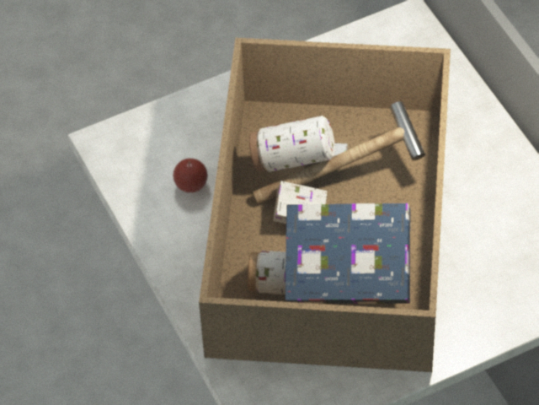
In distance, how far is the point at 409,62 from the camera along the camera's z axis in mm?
3886

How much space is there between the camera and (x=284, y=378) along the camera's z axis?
3.635m

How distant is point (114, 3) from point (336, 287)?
2.006m

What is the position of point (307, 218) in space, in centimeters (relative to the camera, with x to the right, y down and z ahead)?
(6.7, 2.7, 363.9)

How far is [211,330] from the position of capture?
359.4 centimetres

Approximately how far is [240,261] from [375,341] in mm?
341

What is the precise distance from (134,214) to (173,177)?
10.0 cm

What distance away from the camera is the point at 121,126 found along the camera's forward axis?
399.1 cm

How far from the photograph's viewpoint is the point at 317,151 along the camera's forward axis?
3779 millimetres

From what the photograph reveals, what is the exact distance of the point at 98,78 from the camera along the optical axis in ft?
17.314

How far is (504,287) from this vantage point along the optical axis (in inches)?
147.19

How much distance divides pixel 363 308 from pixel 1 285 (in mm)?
1590

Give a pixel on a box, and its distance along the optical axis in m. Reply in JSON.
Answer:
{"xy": [348, 253], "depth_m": 3.618}

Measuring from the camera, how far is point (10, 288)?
16.047 ft

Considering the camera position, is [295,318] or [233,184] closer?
[295,318]

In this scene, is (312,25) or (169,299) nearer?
(169,299)

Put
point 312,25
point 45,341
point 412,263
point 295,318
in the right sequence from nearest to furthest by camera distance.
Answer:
point 295,318
point 412,263
point 45,341
point 312,25

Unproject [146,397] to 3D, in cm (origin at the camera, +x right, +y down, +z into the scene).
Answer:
(-27.5, 43.8, 469.6)
